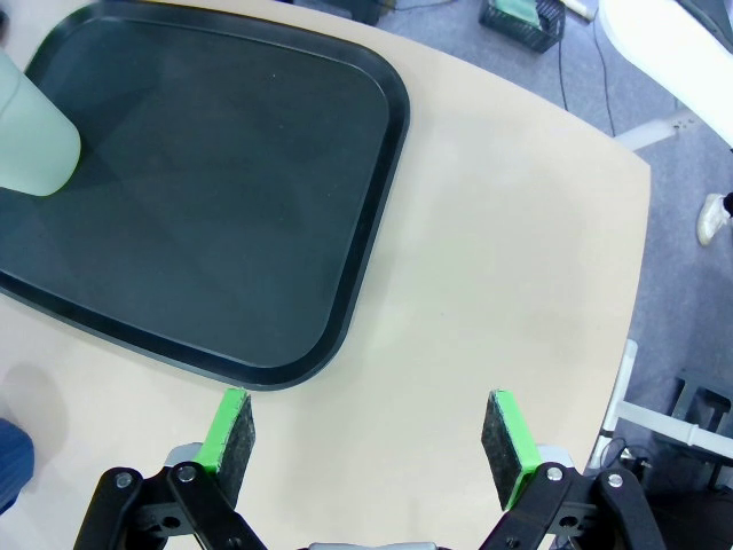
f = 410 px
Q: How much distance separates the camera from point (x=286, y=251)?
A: Around 28.9 centimeters.
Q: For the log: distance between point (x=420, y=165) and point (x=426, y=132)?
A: About 2.9 centimeters, straight-line.
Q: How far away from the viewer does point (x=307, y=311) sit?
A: Roughly 29.1 centimeters from the viewpoint.
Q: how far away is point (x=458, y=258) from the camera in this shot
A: I'd say 31.5 centimeters.
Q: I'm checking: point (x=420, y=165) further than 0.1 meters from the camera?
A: yes
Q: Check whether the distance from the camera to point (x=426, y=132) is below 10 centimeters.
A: no
